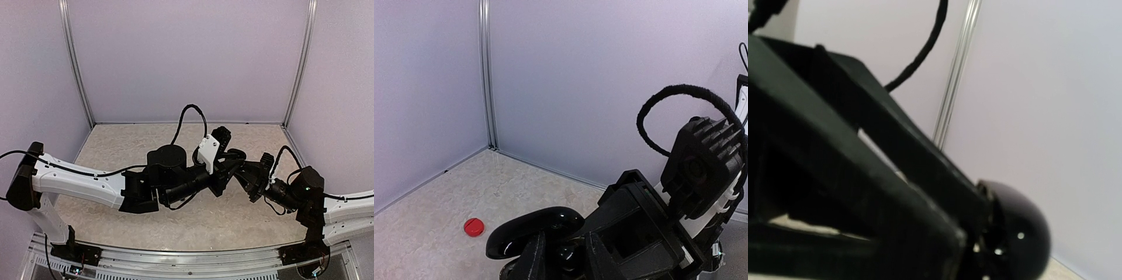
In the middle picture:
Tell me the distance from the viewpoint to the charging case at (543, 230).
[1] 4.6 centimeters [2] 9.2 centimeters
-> [2] 9.2 centimeters
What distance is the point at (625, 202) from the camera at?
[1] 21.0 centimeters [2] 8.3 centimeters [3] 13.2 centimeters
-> [3] 13.2 centimeters
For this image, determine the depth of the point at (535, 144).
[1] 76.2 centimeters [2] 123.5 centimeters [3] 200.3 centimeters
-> [1] 76.2 centimeters
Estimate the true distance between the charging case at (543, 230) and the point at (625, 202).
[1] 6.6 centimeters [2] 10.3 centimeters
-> [1] 6.6 centimeters
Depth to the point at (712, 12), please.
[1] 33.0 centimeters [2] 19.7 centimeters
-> [1] 33.0 centimeters
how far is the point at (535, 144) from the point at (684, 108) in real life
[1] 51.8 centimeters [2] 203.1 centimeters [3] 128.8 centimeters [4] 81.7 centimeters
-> [1] 51.8 centimeters
